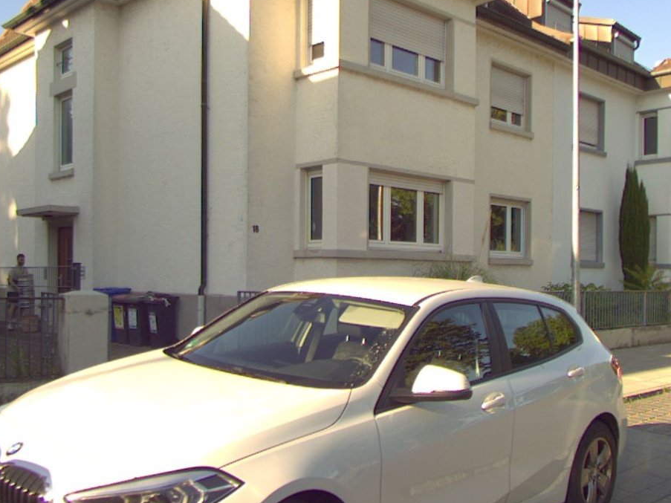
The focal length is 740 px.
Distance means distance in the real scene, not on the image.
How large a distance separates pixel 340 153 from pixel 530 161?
26.2 ft

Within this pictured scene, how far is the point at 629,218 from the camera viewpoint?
21973 mm

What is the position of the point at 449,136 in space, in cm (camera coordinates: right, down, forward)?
(216, -214, 1469)

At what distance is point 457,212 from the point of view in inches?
585

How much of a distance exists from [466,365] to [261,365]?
4.45 ft

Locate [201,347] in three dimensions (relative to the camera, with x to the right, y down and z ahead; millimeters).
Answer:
(-794, 549, 4303)

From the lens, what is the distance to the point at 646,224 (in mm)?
21703

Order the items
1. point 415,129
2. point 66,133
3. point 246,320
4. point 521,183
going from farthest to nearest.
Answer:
point 521,183
point 66,133
point 415,129
point 246,320

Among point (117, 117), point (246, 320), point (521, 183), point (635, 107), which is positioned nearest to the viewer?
point (246, 320)

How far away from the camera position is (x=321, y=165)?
1292cm

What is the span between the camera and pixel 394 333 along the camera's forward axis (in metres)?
3.78

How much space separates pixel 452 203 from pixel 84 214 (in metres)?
7.46

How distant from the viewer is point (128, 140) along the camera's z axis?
49.0ft

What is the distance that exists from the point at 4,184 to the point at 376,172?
11.3 meters

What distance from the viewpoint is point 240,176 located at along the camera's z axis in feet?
40.6

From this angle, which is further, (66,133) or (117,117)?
(66,133)

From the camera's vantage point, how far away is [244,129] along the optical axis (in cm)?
1235

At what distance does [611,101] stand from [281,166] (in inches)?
515

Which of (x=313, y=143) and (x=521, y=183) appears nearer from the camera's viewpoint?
(x=313, y=143)

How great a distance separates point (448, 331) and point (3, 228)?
1782 centimetres

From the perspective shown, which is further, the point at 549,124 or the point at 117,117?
the point at 549,124

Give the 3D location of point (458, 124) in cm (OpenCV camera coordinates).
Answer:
(236, -239, 1490)

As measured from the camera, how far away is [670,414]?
8.47m
